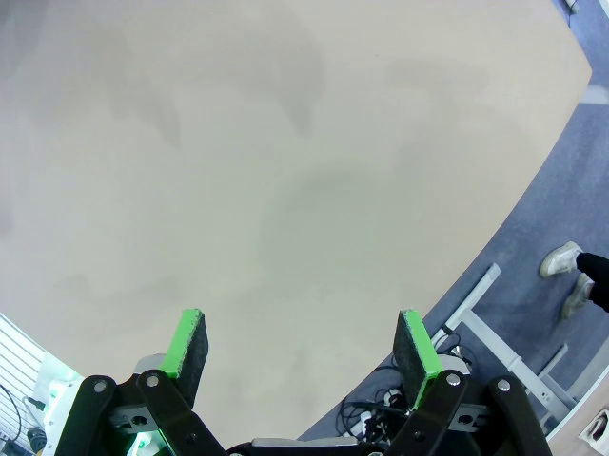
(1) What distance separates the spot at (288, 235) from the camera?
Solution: 10.7 in
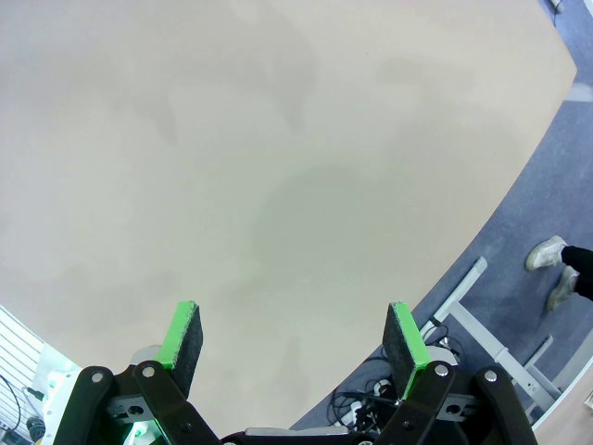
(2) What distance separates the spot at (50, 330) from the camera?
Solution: 10.5 in
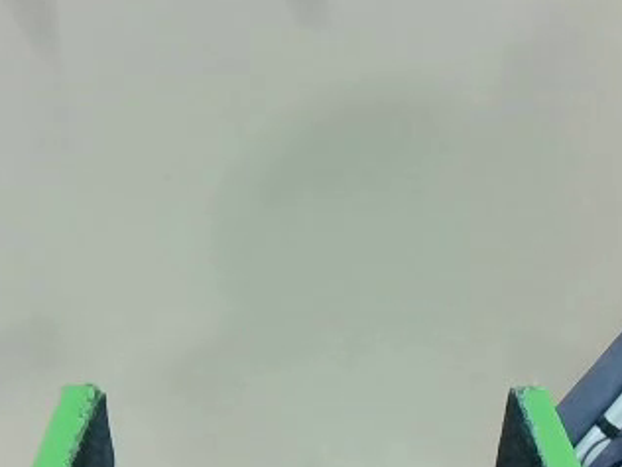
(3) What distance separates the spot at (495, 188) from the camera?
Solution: 10.9 in
